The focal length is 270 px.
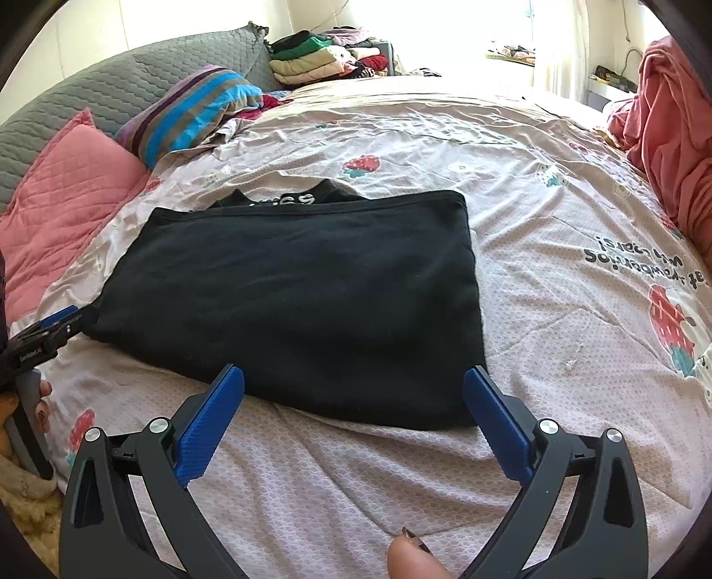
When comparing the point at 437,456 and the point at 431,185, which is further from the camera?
the point at 431,185

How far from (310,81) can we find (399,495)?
2.001 m

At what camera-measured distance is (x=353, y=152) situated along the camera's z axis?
416 mm

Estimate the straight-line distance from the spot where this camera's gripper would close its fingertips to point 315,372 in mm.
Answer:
41

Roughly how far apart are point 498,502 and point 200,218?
408mm

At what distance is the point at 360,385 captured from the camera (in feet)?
0.508

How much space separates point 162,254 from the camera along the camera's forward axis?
10.22 inches

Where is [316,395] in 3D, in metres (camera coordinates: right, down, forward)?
(-0.022, 0.060, 0.152)

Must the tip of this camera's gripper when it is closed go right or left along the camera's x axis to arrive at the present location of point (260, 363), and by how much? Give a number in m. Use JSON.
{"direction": "left", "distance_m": 0.060}

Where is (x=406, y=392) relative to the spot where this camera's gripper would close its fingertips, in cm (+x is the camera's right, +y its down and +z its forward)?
(2.9, 2.0, 1.9)

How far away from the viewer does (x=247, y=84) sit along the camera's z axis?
78.7 centimetres

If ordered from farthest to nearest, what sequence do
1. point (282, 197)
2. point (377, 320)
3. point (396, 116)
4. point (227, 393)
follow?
1. point (396, 116)
2. point (282, 197)
3. point (377, 320)
4. point (227, 393)

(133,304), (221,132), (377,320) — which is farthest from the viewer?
(221,132)

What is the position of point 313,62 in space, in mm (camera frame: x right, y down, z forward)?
(-263, -1504, 1295)

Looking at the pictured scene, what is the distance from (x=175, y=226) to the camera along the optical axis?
1.003 feet

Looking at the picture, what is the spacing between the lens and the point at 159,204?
419 mm

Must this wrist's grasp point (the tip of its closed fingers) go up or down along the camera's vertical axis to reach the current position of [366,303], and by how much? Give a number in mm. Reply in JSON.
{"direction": "up", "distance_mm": 30}

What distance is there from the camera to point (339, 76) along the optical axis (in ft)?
4.485

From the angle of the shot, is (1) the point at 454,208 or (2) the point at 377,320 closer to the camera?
(2) the point at 377,320

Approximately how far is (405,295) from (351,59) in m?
1.983

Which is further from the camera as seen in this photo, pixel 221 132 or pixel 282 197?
pixel 221 132

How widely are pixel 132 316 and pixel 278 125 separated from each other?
615mm

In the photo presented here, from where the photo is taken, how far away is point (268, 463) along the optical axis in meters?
0.130

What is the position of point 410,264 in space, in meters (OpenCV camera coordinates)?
(0.043, -0.022, 0.202)

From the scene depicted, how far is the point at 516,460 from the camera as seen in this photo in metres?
0.061

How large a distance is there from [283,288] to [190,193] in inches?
15.30

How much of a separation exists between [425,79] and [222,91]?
3.464 ft
